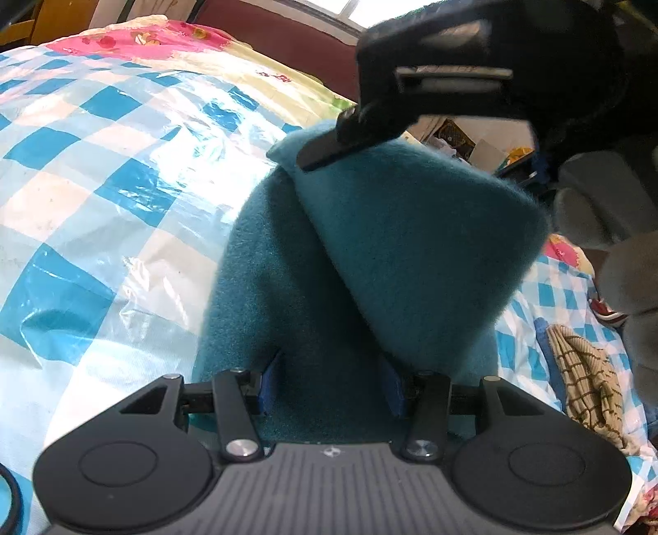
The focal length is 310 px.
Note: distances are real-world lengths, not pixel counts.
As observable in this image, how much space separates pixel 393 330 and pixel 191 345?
0.10 meters

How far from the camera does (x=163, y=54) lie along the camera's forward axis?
461 millimetres

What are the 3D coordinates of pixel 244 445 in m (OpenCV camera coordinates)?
(-0.020, 0.036, 0.060)

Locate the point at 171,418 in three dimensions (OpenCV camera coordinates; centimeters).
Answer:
(-4.2, 3.6, 6.8)

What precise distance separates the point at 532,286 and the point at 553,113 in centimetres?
67.7

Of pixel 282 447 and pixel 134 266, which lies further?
pixel 134 266

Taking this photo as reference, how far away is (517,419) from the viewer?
0.206ft

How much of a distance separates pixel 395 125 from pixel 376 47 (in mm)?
32

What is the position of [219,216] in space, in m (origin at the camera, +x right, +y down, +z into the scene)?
(-0.084, -0.051, 0.217)

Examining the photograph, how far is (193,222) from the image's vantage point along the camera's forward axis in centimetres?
19.5

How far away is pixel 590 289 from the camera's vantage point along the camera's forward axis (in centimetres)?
68.4

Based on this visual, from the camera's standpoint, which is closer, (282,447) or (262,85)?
(282,447)

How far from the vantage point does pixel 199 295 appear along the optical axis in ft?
0.54

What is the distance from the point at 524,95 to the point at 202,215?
0.675ft

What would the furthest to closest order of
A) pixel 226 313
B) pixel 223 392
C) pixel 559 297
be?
pixel 559 297, pixel 226 313, pixel 223 392

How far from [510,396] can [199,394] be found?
10.0cm

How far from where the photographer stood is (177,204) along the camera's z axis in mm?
196

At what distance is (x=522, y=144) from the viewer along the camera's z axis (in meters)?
1.60

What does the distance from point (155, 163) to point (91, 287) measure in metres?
0.13

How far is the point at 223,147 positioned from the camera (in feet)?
0.95

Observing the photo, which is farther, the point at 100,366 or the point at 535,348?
the point at 535,348

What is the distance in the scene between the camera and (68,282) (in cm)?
11.3

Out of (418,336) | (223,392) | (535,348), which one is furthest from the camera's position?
(535,348)
